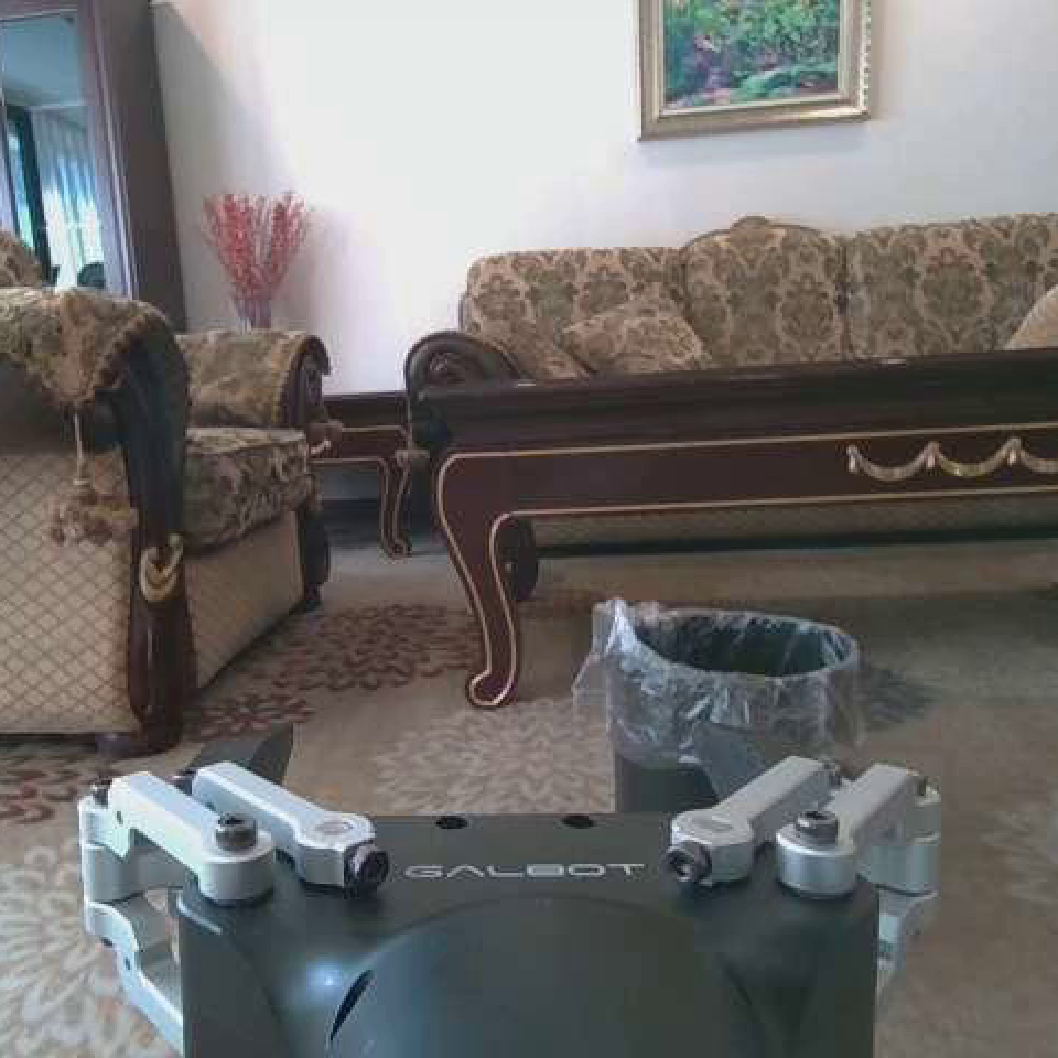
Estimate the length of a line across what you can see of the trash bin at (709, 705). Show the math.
True size ≈ 21.5 cm
Opposite edges: (602, 705), (858, 705)
Apparent size = 858 - 602 = 256 px
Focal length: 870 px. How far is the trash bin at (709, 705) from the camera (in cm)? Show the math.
Depth = focal length * true size / apparent size = 870 * 21.5 / 256 = 73.1 cm
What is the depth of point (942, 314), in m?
2.782
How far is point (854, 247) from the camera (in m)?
2.882
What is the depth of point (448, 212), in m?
3.249
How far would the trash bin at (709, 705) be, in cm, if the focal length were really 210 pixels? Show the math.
Depth = focal length * true size / apparent size = 210 * 21.5 / 256 = 17.6 cm
